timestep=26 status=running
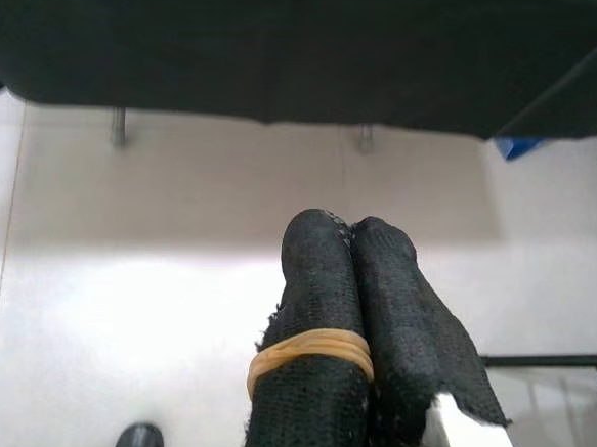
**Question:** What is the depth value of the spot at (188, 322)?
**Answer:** About 26.4in.

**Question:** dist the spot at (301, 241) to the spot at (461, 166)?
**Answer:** About 34.2in.

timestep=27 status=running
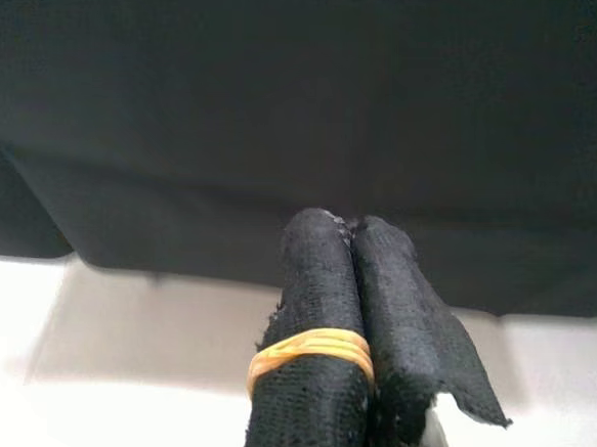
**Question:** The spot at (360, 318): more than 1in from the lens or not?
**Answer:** Yes.

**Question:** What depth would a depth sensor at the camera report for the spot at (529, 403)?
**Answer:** About 30.8in.

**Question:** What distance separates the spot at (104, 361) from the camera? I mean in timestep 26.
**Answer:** About 24.9in.

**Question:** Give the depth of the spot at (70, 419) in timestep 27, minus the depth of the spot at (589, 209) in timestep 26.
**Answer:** -9.2in.

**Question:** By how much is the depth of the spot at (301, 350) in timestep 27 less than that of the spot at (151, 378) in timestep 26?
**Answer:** 22.8in.

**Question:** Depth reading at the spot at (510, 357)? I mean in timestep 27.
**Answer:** About 32.5in.

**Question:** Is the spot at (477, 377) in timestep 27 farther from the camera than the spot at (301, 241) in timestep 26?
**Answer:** No.

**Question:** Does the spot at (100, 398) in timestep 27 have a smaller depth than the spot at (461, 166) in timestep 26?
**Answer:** Yes.

